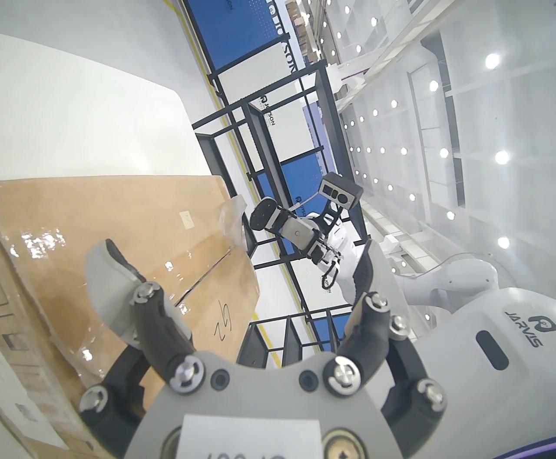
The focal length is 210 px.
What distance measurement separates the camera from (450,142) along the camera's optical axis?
12.832 ft

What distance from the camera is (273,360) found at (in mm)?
2078

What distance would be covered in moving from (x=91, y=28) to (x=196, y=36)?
194.3 cm

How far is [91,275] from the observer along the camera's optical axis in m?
0.082

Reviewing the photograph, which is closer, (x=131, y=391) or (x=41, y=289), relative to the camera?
(x=131, y=391)

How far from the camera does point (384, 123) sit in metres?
4.994

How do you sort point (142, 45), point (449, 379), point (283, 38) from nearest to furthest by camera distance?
point (449, 379), point (142, 45), point (283, 38)

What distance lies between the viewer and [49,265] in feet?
0.341

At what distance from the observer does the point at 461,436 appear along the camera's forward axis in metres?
0.253

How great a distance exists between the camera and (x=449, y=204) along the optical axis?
440.7cm

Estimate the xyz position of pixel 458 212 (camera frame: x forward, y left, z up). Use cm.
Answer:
(428.6, -416.7, 44.2)

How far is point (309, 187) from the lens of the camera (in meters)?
3.051

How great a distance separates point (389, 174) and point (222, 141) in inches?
189.01

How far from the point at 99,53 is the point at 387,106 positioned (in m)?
5.626

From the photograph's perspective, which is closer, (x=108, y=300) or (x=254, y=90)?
(x=108, y=300)

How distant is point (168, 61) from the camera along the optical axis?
72.66 inches

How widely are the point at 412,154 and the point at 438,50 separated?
6.471ft

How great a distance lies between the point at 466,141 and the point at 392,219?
2.462 meters

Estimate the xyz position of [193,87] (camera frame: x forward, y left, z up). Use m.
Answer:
(2.211, 0.786, 1.595)

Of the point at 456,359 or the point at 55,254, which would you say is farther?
the point at 456,359

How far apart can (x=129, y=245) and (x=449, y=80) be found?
18.199 ft

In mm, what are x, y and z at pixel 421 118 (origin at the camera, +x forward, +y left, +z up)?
(4195, -3287, 2431)

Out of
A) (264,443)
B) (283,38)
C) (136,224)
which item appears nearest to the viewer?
(264,443)
